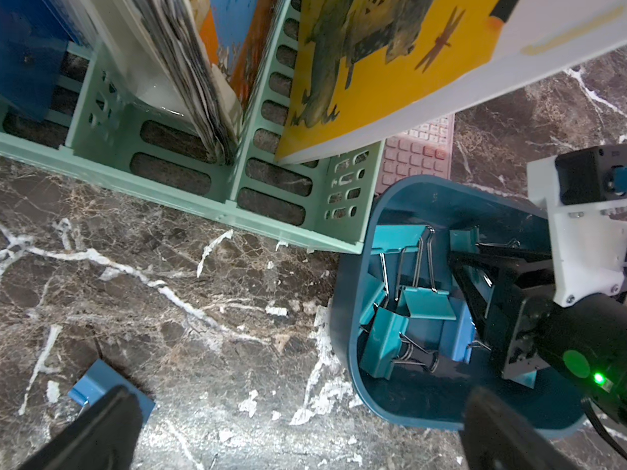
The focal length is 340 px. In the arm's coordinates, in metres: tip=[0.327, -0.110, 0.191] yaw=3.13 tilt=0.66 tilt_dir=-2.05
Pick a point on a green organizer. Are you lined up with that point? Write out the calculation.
Green organizer: at (304, 205)
Going straight down, the gripper lands at: (223, 307)
Error right in the picture ≈ 0.065 m
Error up in the picture ≈ 0.076 m
Picture right, in the arm's axes = (cos(yaw), sin(yaw)) = (cos(3.13), sin(3.13)) = (-1.000, 0.012)
Picture up, in the arm's axes = (-sin(yaw), cos(yaw)) = (-0.012, -1.000)
Move = error right × picture right + error up × picture up = 0.065 × (-1.000, 0.012) + 0.076 × (-0.012, -1.000) = (-0.066, -0.075) m
New position = tip + move = (0.327, -0.110) + (-0.066, -0.075) = (0.261, -0.185) m
Length of the move = √((-0.066)² + (-0.075)²) = 0.100 m
Lined up (within 0.02 m)? 0.100 ≥ 0.02, so no
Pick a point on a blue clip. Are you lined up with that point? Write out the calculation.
Blue clip: at (102, 378)
Going straight down, the gripper lands at: (223, 307)
Error right in the picture ≈ -0.080 m
Error up in the picture ≈ -0.038 m
Picture right, in the arm's axes = (cos(yaw), sin(yaw)) = (cos(3.13), sin(3.13)) = (-1.000, 0.012)
Picture up, in the arm's axes = (-sin(yaw), cos(yaw)) = (-0.012, -1.000)
Move = error right × picture right + error up × picture up = -0.080 × (-1.000, 0.012) + (-0.038) × (-0.012, -1.000) = (0.080, 0.037) m
New position = tip + move = (0.327, -0.110) + (0.080, 0.037) = (0.407, -0.073) m
Length of the move = √(0.080² + 0.037²) = 0.088 m
Lined up (within 0.02 m)? 0.088 ≥ 0.02, so no
